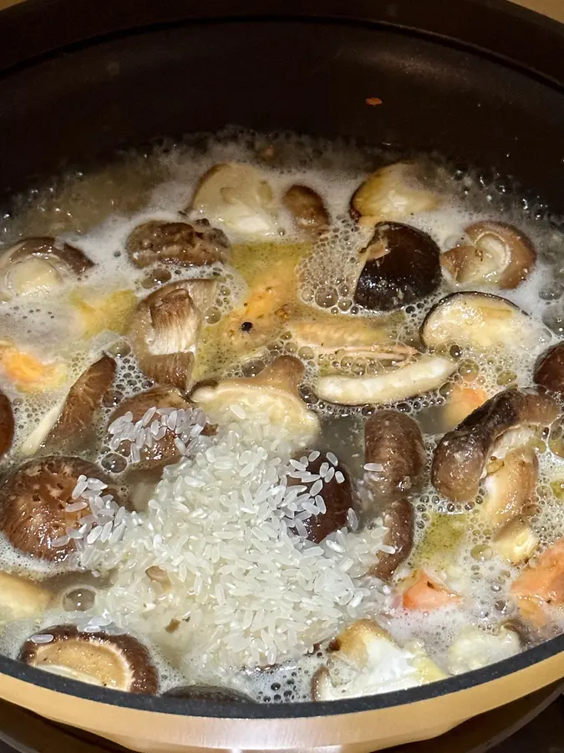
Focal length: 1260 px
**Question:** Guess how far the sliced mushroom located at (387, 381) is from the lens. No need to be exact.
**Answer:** Its depth is about 0.40 metres.

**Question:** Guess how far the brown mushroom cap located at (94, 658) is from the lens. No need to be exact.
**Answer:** Its depth is about 0.34 metres.

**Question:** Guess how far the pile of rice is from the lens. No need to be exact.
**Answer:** Its depth is about 0.36 metres.

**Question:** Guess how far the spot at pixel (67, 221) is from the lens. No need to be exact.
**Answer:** Its depth is about 0.45 metres.

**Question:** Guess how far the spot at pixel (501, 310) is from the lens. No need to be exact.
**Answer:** Its depth is about 0.42 metres.

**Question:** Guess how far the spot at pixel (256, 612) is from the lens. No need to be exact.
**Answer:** Its depth is about 0.35 metres.

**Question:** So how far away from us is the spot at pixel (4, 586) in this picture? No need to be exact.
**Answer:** It's 0.36 metres away.

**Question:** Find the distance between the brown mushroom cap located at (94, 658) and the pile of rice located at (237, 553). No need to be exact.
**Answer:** My estimate is 0.05 metres.

